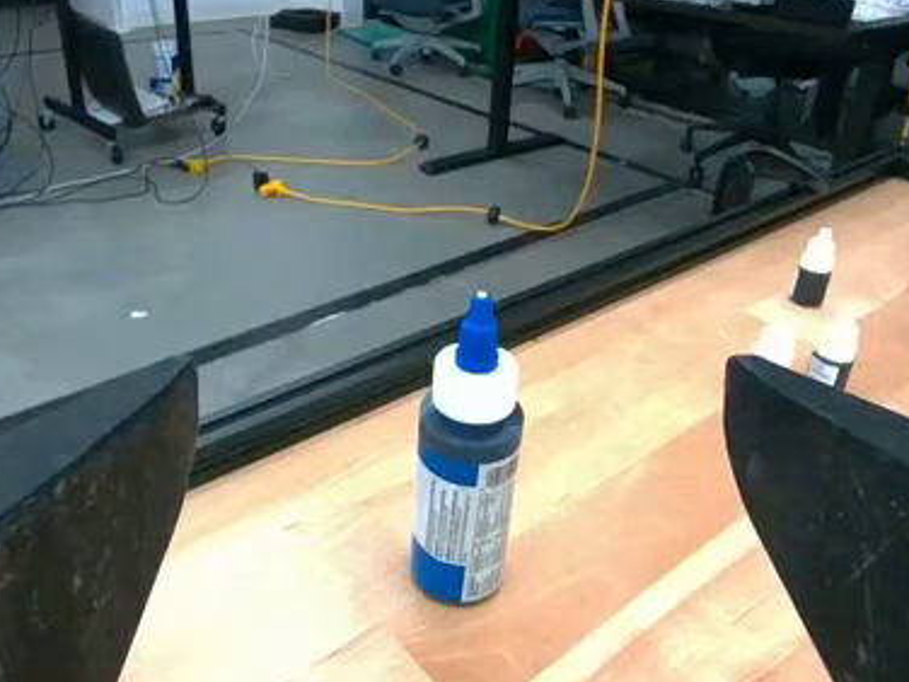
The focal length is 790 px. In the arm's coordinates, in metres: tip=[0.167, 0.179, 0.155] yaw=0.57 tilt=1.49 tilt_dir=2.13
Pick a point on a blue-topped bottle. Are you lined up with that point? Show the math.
Blue-topped bottle: pixel (465, 451)
Where the gripper would land, going straight down: below the picture
Error right in the picture ≈ 0.017 m
Error up in the picture ≈ 0.109 m
Picture right, in the arm's axes = (cos(yaw), sin(yaw)) = (cos(0.57), sin(0.57)) = (0.842, 0.540)
Picture up, in the arm's axes = (-sin(yaw), cos(yaw)) = (-0.540, 0.842)
Move = error right · picture right + error up · picture up = 0.017 · (0.842, 0.540) + 0.109 · (-0.540, 0.842) = (-0.045, 0.101) m
Goal = tip + move = (0.167, 0.179) + (-0.045, 0.101) = (0.122, 0.280) m
Distance to move = √((-0.045)² + 0.101²) = 0.111 m
Lined up (within 0.02 m)? 0.111 ≥ 0.02, so no
